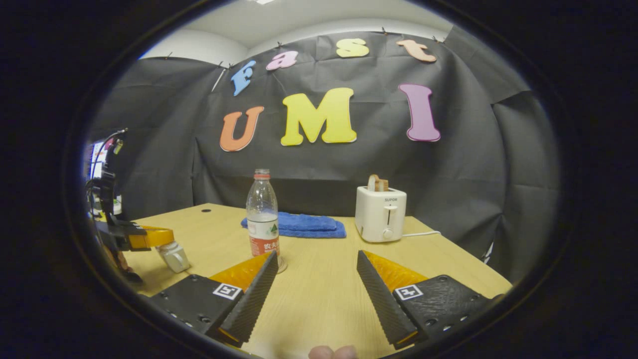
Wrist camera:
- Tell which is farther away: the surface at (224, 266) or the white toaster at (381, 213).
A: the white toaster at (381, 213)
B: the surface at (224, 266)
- A
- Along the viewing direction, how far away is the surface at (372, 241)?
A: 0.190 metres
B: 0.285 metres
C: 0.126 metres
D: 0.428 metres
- D
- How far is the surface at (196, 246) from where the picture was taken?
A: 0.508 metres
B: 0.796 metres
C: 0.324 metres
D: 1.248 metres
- C
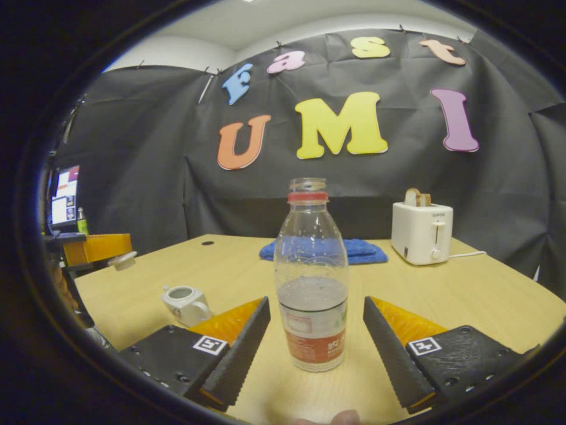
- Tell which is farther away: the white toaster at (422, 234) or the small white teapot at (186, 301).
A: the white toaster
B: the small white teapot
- A
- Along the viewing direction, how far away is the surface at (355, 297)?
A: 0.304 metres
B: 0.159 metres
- A
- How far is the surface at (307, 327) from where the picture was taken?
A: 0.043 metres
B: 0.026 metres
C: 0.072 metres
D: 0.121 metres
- D
